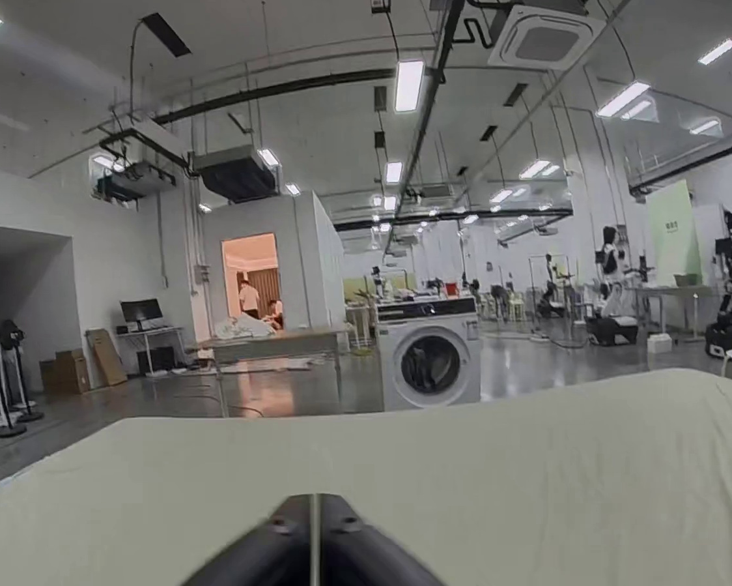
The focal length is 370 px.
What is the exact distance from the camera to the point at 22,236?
11.263 feet

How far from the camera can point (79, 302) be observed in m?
4.187

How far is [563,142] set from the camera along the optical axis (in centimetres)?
655.5

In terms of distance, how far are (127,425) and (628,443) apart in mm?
1294

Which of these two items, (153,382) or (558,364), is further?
(153,382)

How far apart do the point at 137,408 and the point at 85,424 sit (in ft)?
2.076

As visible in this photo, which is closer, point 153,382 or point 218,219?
point 153,382

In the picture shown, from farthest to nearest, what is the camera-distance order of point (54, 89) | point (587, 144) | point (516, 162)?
1. point (516, 162)
2. point (587, 144)
3. point (54, 89)

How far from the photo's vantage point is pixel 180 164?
552.3 centimetres

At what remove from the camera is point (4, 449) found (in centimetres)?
181.2

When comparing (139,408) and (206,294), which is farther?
(206,294)

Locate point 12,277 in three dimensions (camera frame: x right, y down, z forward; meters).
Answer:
(-5.620, -0.465, 4.081)

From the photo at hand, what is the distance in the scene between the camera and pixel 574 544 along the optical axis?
34.4 cm

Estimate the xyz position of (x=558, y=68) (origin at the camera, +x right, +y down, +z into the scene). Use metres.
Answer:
(2.231, -2.554, 3.379)

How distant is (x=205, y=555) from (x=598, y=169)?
797.8 cm

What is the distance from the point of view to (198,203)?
6.638 m

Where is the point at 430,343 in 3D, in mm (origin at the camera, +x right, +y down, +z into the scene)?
(383, 290, 2158)

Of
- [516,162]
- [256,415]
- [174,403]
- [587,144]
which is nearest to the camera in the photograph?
[256,415]

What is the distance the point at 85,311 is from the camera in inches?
168.88

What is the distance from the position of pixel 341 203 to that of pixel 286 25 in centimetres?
444.6

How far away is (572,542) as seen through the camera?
349 mm

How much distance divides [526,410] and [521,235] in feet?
25.314

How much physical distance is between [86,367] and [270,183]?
4.514 meters
